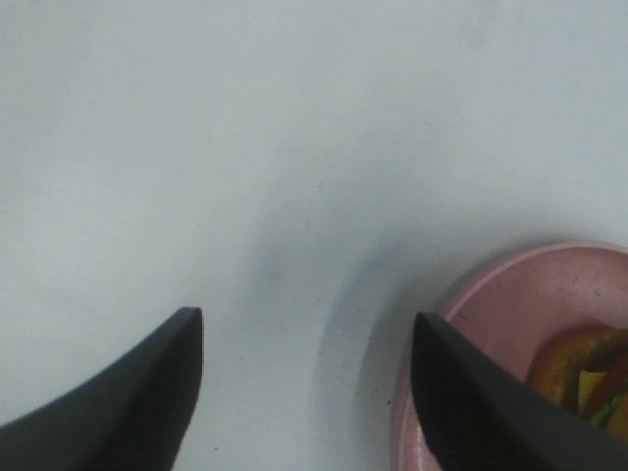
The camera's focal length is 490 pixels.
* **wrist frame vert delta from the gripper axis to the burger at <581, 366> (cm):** 9.0 down
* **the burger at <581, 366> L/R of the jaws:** right
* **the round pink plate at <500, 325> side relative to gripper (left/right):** right
